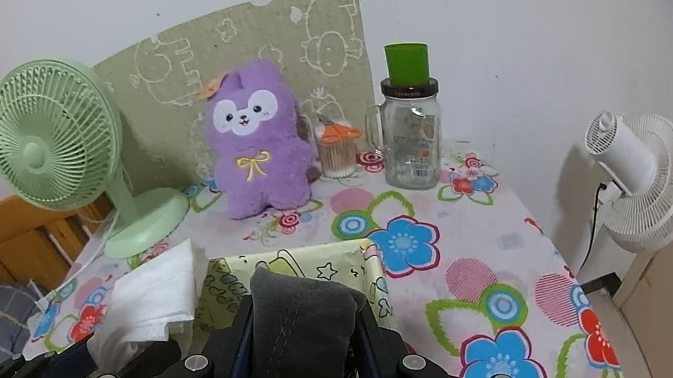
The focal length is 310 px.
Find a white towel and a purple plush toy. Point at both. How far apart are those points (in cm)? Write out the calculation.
White towel: pixel (153, 300), depth ≈ 12.9 cm
Purple plush toy: pixel (263, 162), depth ≈ 37.5 cm
Gap across the image ≈ 11.9 cm
Depth gap = 37.5 − 12.9 = 24.6 cm
Straight-line distance = √(gap across the image² + depth gap²) = √(11.9² + 24.6²) = 27.3 cm
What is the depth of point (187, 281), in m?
0.138
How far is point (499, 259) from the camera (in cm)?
26.5
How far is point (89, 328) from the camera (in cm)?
30.4
